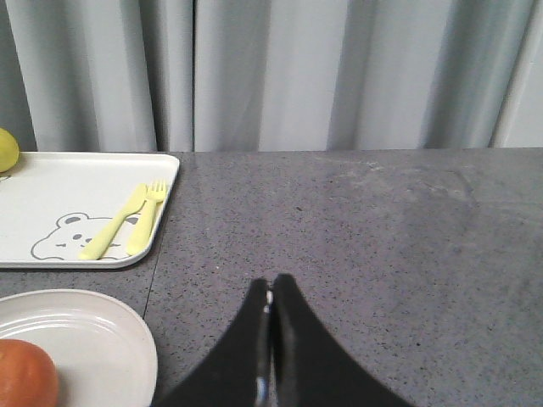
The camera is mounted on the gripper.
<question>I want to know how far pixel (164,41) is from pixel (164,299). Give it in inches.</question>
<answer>16.0 in</answer>
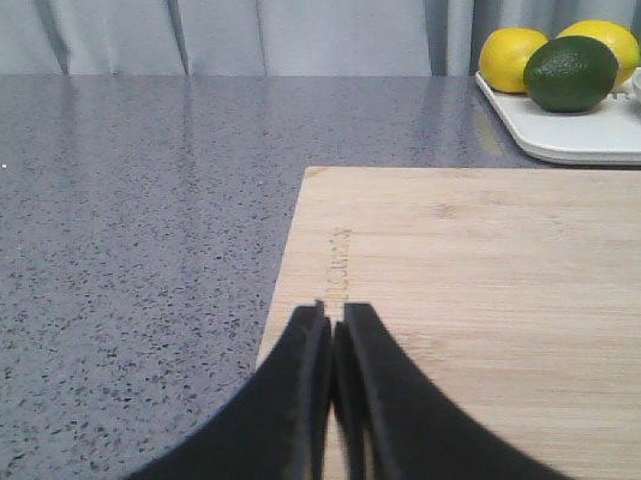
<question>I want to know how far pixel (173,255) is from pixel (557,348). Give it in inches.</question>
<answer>7.5 in</answer>
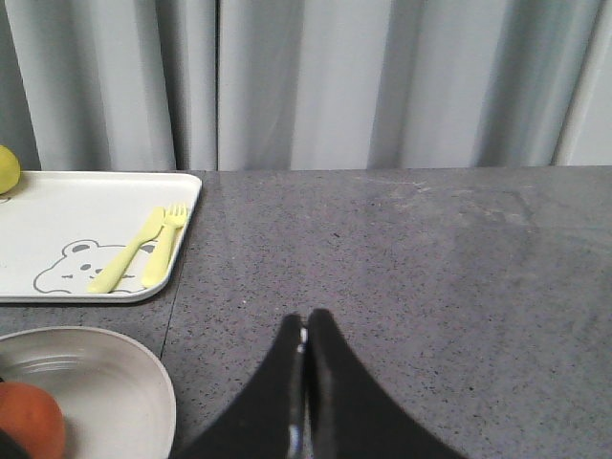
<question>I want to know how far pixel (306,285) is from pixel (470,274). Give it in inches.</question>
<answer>6.8 in</answer>
